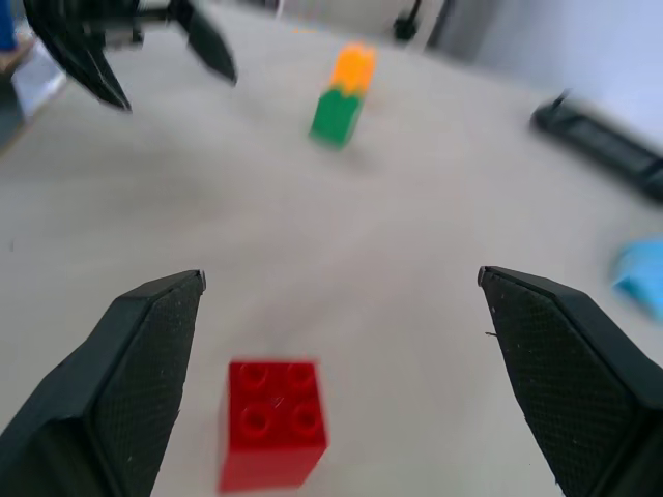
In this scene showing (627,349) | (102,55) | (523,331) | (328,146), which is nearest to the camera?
(627,349)

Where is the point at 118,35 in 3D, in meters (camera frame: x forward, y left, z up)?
(0.260, 0.133, 0.135)

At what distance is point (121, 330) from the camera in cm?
6.7

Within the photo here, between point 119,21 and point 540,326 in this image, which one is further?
point 119,21

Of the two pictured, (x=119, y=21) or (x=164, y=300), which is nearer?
(x=164, y=300)

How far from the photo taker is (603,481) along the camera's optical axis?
2.46 inches

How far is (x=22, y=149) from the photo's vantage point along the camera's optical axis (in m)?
0.25

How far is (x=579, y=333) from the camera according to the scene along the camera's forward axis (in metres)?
0.07

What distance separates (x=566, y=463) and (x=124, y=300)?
83 millimetres

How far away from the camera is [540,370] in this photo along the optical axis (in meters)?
0.08

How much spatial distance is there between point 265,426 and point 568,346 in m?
0.09

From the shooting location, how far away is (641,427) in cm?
5.7

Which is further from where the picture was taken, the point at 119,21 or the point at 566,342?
the point at 119,21

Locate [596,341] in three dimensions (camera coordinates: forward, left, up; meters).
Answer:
(0.065, -0.043, -0.015)

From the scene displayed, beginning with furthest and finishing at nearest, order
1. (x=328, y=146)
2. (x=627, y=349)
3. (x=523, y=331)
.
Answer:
1. (x=328, y=146)
2. (x=523, y=331)
3. (x=627, y=349)

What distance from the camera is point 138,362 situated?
6.6 cm

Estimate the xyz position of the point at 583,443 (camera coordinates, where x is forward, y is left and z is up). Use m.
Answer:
(0.065, -0.042, -0.032)

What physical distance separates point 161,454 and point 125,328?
0.03 meters

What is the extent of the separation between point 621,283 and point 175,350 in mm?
362

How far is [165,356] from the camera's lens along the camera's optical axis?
0.253 ft

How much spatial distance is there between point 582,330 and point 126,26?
0.980 feet

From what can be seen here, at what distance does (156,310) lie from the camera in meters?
0.07

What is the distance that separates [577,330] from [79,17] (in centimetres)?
28.1
